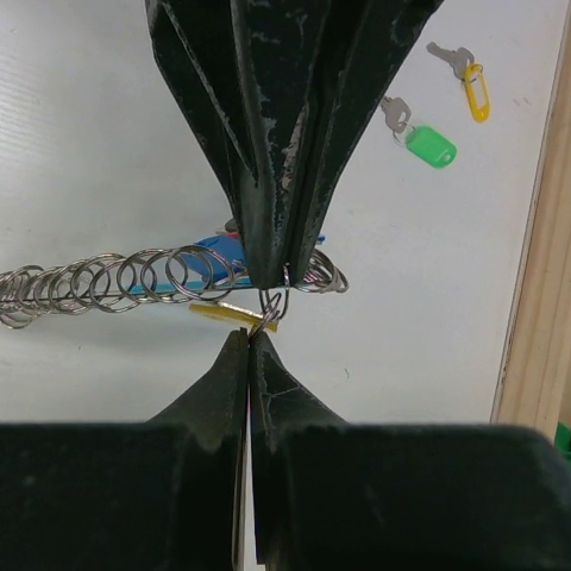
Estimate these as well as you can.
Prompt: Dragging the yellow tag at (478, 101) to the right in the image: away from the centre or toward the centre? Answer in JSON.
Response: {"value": "away from the centre"}

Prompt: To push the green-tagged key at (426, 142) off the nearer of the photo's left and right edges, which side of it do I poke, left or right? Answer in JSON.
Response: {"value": "left"}

